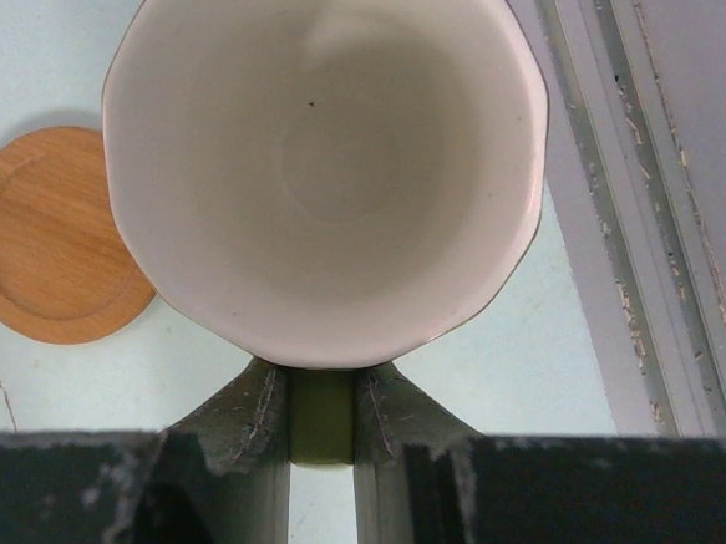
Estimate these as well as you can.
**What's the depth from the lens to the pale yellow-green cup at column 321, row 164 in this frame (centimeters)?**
The estimated depth of the pale yellow-green cup at column 321, row 164 from the camera is 13 centimeters.

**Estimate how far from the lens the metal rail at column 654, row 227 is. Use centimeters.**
The camera sees the metal rail at column 654, row 227 at a depth of 24 centimeters.

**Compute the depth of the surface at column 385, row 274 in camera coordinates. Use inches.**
Along the camera's viewing axis, the surface at column 385, row 274 is 5 inches out.

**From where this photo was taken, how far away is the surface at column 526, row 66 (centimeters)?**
Measured from the camera, the surface at column 526, row 66 is 10 centimeters away.

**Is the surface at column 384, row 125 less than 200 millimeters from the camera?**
Yep

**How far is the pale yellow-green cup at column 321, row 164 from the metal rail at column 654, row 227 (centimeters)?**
The 3D distance between the pale yellow-green cup at column 321, row 164 and the metal rail at column 654, row 227 comes to 18 centimeters.

